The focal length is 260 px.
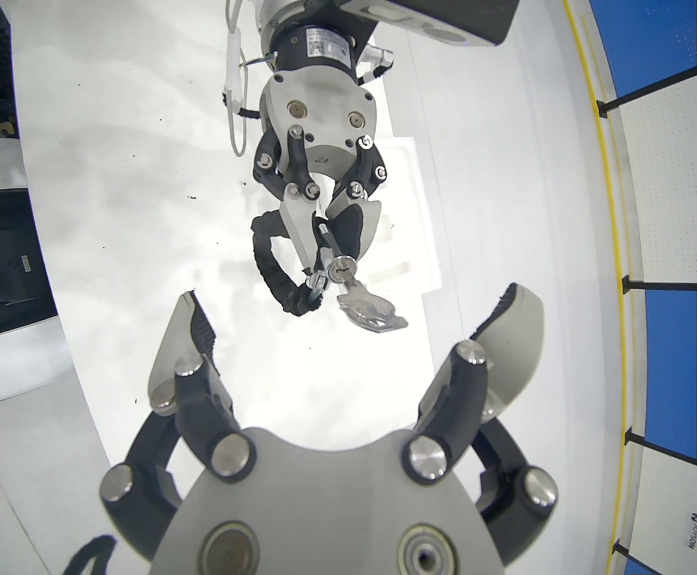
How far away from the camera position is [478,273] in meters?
1.413

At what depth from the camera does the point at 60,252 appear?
1.131ft

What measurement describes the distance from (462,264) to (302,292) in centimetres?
136.8

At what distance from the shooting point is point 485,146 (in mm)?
1409

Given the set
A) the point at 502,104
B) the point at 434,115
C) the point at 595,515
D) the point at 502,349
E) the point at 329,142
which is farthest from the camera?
the point at 595,515

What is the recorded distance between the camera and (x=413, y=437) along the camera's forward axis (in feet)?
0.199

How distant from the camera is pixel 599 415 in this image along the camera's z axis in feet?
6.380

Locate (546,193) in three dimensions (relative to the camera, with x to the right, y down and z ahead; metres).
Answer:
(1.364, -0.554, 1.618)

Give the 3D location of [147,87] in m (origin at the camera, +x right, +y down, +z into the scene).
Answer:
(-0.285, -0.288, 0.373)

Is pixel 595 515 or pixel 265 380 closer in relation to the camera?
pixel 265 380

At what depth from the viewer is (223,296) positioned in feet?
1.388

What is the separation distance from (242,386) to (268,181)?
0.385 metres

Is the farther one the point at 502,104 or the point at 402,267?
the point at 502,104

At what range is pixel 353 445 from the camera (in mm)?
514

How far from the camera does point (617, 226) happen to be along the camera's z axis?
1942 millimetres

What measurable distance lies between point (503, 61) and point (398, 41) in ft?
2.546

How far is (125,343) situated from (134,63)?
420mm
